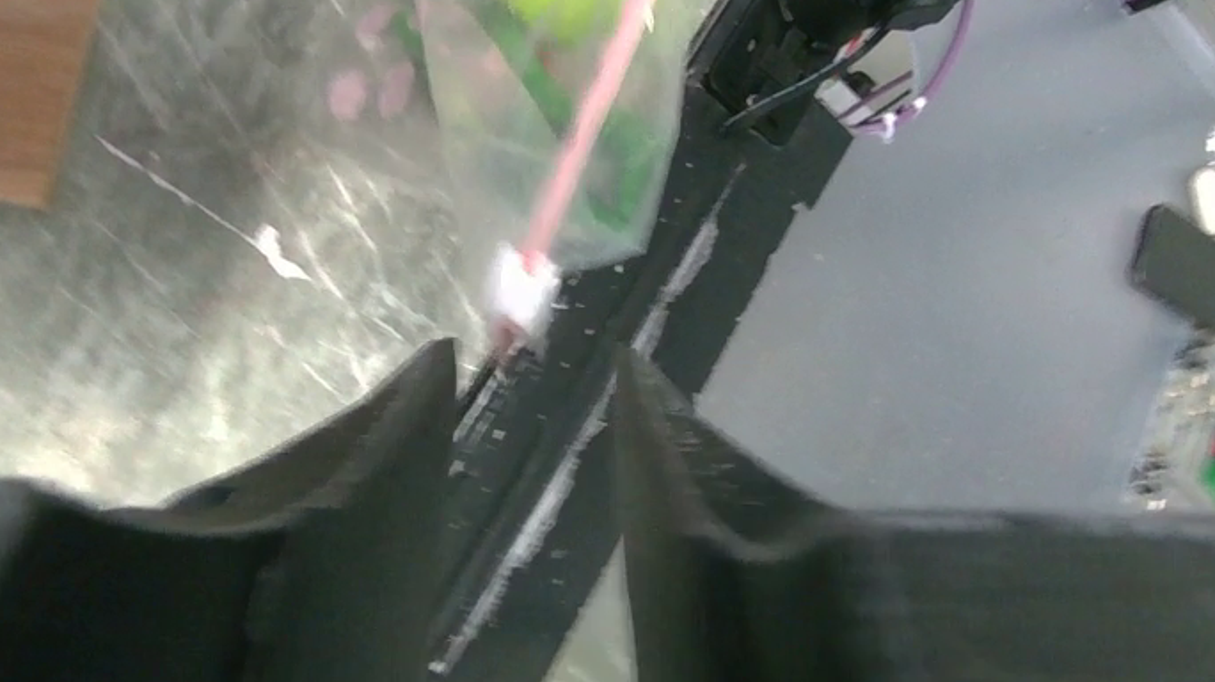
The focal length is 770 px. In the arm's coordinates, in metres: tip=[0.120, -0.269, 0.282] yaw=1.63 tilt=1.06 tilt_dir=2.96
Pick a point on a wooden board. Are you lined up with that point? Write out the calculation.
Wooden board: pixel (52, 6)
Where the gripper would land, going straight down: (355, 362)
Offset right in the picture ≈ -0.144 m
Offset up in the picture ≈ 0.160 m
Picture right, in the arm's axes = (cos(yaw), sin(yaw)) = (cos(1.63), sin(1.63)) = (-0.059, 0.998)
Picture up, in the arm's axes = (-sin(yaw), cos(yaw)) = (-0.998, -0.059)
Move = offset right × picture right + offset up × picture up = -0.144 × (-0.059, 0.998) + 0.160 × (-0.998, -0.059) = (-0.151, -0.153) m
New position = tip + move = (0.120, -0.269) + (-0.151, -0.153) = (-0.031, -0.422) m
Distance to move = √((-0.151)² + (-0.153)²) = 0.215 m
Lined up (within 0.02 m)? 0.215 ≥ 0.02, so no
